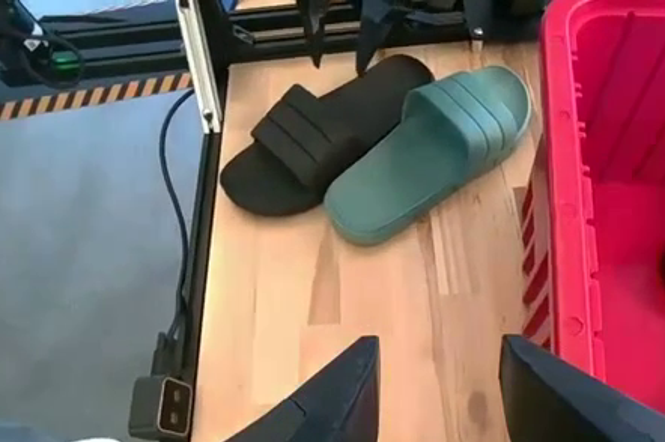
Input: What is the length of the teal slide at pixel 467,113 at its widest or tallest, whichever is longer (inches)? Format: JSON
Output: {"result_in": 9.8}
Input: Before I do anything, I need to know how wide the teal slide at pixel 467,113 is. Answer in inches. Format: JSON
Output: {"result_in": 4.0}
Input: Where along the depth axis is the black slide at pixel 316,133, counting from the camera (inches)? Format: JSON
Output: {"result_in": 19.8}
